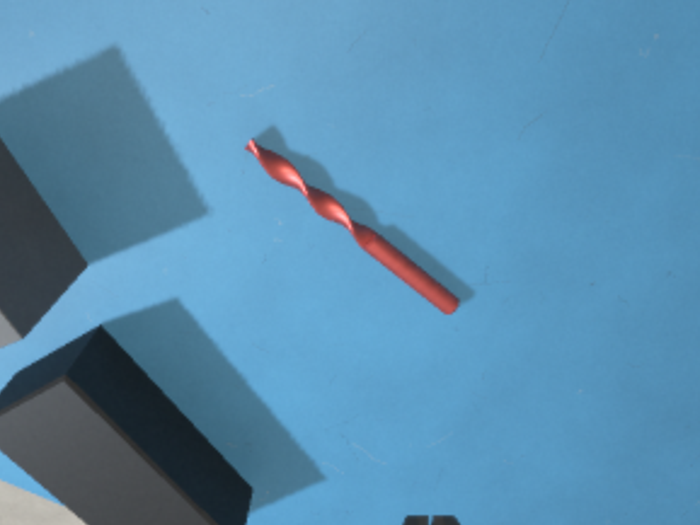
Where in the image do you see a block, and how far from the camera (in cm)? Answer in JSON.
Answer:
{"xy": [119, 456], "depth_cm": 22.2}

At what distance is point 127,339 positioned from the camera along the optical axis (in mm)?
245

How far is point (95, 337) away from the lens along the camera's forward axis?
233 millimetres

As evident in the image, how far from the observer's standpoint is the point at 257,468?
271 millimetres

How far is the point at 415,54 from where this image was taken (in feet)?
0.661

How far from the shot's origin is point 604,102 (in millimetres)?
206

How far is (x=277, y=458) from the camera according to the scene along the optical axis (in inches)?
10.58

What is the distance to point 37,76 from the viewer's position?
206 mm
